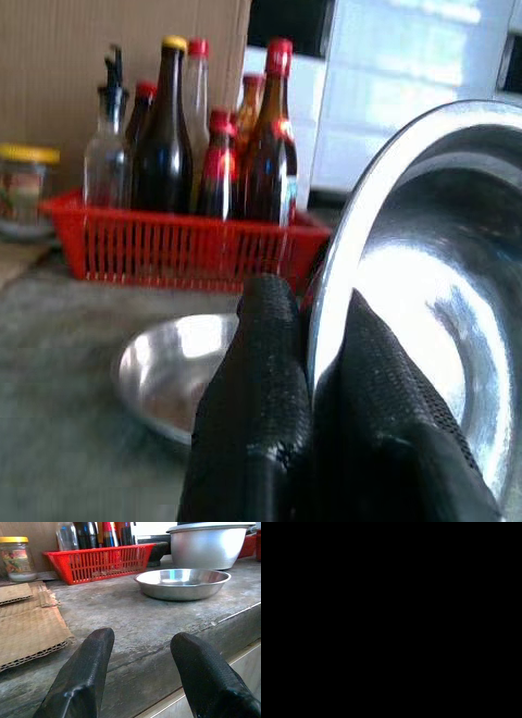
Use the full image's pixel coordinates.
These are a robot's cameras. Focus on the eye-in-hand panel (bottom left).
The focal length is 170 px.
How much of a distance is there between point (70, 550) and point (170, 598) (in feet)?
0.899

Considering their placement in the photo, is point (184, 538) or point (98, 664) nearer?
point (98, 664)

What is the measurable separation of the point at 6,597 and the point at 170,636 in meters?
0.327

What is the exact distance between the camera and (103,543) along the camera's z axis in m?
0.482

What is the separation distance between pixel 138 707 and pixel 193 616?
131mm

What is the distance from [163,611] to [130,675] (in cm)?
11.7

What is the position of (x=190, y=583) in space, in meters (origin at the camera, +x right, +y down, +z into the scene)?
(0.127, -0.076, 0.358)

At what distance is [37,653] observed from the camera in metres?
0.137

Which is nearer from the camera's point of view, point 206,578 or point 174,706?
point 174,706

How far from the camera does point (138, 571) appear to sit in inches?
20.96

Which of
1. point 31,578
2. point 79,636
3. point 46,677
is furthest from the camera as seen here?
point 31,578

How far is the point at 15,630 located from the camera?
0.196m

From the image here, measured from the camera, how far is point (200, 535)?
1.430ft

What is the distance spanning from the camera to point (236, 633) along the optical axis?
0.768 feet

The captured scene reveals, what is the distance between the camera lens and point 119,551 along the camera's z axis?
18.12 inches

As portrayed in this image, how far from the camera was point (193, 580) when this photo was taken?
1.180ft

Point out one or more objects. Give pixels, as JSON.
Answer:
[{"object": "shallow bowl", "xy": [182, 583]}]

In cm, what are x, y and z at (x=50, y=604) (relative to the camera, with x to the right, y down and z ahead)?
(-13.0, -2.3, 26.6)
